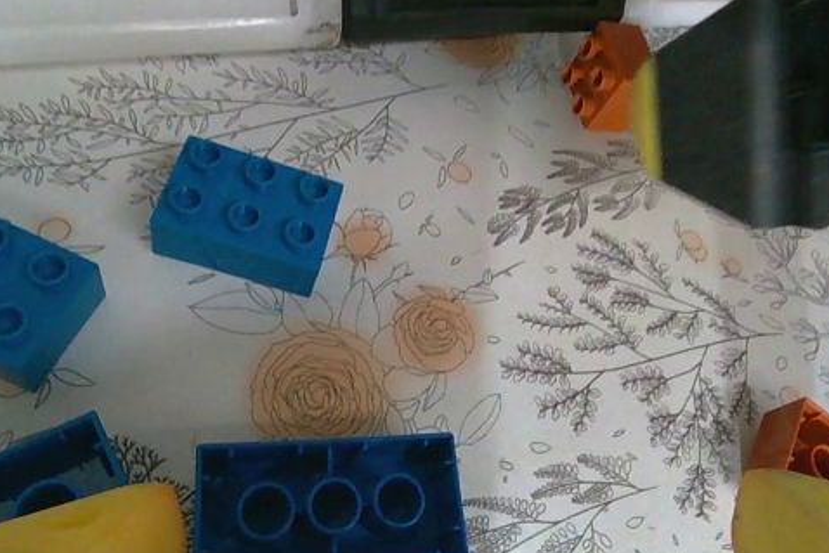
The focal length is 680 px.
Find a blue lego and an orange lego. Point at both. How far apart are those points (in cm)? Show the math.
Blue lego: at (306, 510), depth ~ 15.8 cm
Orange lego: at (599, 77), depth ~ 26.5 cm
Gap across the image ~ 16.1 cm
Depth gap = 26.5 - 15.8 = 10.7 cm
Distance = sqrt(gap across the image**2 + depth gap**2) = sqrt(16.1**2 + 10.7**2) = 19.3 cm
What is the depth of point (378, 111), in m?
0.250
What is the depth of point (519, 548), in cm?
19.2
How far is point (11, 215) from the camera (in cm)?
18.9
